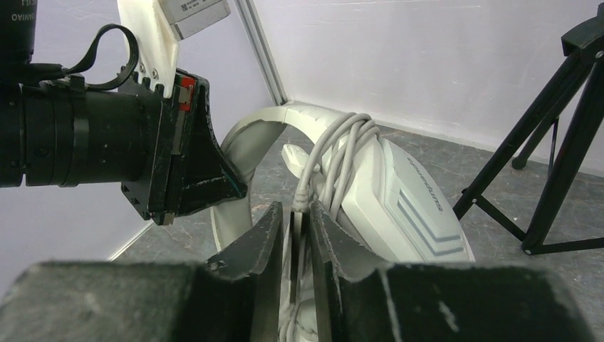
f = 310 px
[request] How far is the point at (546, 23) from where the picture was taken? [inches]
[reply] I'd estimate 15.5 in.
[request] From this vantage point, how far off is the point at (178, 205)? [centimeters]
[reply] It's 20.8 cm away.
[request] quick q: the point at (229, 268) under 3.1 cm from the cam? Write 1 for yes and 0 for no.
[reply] 0
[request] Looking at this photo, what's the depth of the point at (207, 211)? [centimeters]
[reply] Close to 61.6 cm.
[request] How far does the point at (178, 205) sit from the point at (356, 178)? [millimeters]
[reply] approx 122 mm
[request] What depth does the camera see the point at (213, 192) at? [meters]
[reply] Depth: 0.236 m.
